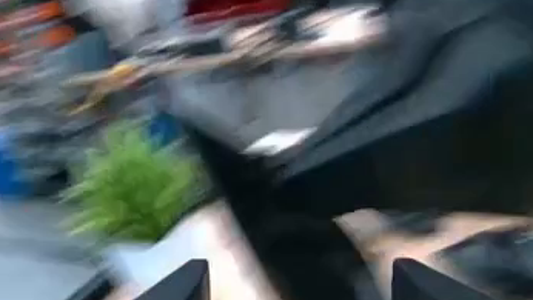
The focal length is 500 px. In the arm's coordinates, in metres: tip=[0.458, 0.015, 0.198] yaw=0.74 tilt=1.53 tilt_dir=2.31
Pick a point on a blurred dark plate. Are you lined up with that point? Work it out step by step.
Blurred dark plate: pixel (321, 286)
Where the gripper would land if lowered vertically: below the picture
Error right in the picture: about 0.003 m
Error up in the picture: about 0.036 m
Picture right, in the arm's axes = (cos(yaw), sin(yaw)) = (cos(0.74), sin(0.74)) = (0.738, 0.674)
Picture up, in the arm's axes = (-sin(yaw), cos(yaw)) = (-0.674, 0.738)
Move = error right * picture right + error up * picture up = 0.003 * (0.738, 0.674) + 0.036 * (-0.674, 0.738) = (-0.022, 0.029) m
Goal = tip + move = (0.458, 0.015) + (-0.022, 0.029) = (0.436, 0.044) m
Length of the move = sqrt((-0.022)^2 + 0.029^2) = 0.036 m
Lined up (within 0.02 m)? 0.036 >= 0.02, so no
